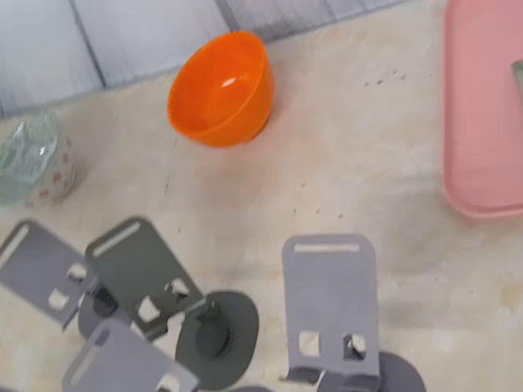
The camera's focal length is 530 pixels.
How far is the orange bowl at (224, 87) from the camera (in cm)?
52.1
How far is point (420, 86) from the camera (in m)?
0.453
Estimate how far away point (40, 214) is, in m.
0.638
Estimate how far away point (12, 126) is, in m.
0.768
